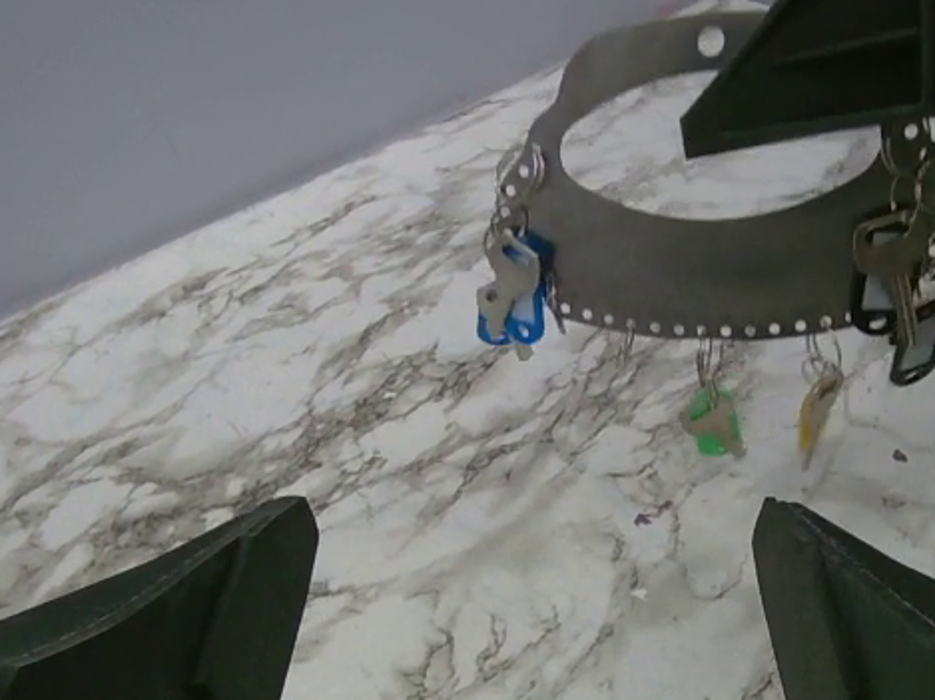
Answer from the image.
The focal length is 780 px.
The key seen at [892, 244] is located 0.185 m from the end effector's fingertips.
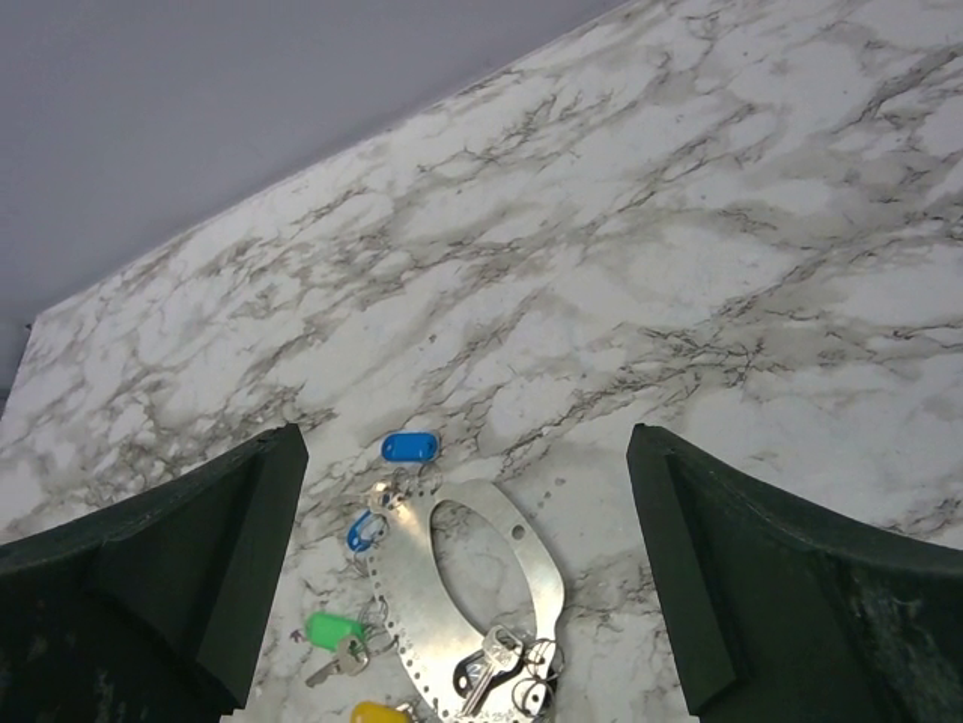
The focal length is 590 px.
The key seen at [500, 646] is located 0.248 m from the end effector's fingertips.
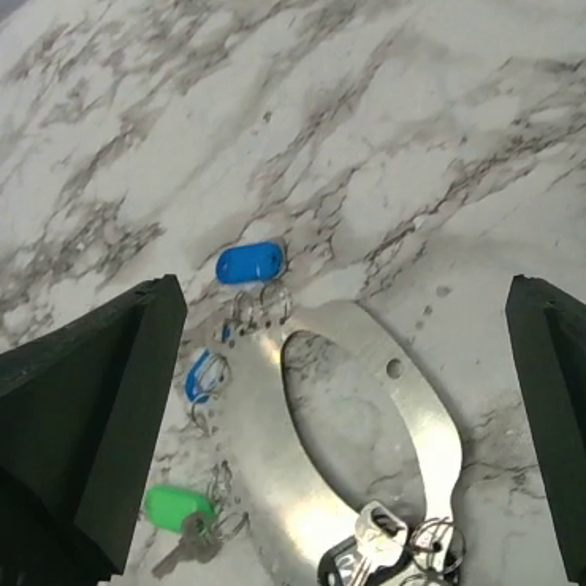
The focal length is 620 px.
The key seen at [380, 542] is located 0.162 m from the end effector's fingertips.
